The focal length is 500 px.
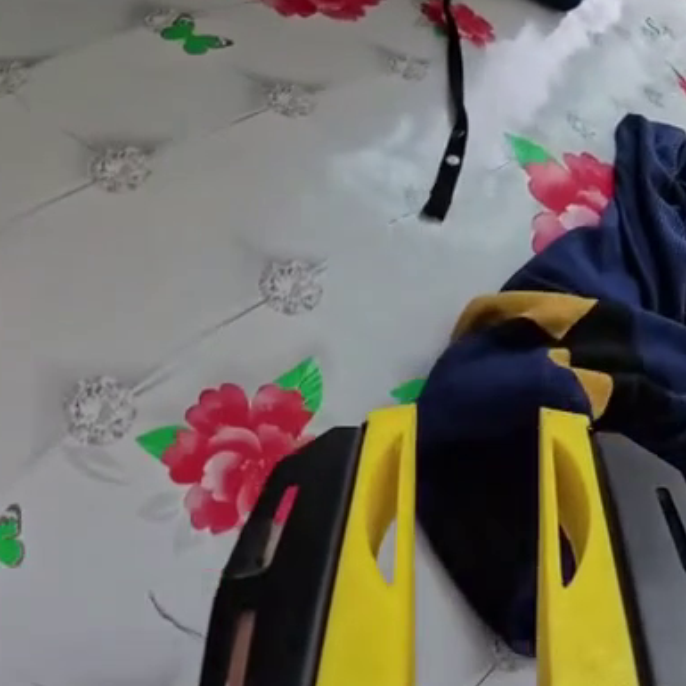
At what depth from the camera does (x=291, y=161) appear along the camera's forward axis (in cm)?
39.9

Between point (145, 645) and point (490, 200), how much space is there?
0.441 metres

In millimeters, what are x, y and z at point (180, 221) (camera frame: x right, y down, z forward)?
(-117, -85, 353)

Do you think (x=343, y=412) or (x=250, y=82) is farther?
(x=250, y=82)

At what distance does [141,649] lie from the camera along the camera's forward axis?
0.239 meters

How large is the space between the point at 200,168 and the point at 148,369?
158 mm

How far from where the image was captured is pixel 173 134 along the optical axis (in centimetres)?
37.9

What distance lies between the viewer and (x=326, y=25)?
0.482 meters

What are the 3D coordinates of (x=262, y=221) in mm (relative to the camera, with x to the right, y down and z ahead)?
(-61, -88, 371)

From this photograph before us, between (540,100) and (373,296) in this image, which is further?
(540,100)

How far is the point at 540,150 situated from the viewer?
50.9 cm

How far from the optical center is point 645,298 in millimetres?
442

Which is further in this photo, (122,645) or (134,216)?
(134,216)

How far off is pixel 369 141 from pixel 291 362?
0.218 meters

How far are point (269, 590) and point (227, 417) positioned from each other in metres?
0.242

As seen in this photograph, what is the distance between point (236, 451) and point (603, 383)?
0.831 feet

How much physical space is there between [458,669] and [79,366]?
307mm

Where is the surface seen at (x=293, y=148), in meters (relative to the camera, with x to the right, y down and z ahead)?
(-0.046, -0.157, 0.405)

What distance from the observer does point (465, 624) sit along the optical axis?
29.2cm

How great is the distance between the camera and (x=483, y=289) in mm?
408

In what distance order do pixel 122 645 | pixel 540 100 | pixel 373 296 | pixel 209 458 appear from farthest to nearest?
pixel 540 100 > pixel 373 296 > pixel 209 458 > pixel 122 645

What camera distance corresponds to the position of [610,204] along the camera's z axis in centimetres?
50.5

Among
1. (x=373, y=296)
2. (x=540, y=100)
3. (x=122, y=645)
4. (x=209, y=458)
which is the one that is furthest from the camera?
(x=540, y=100)
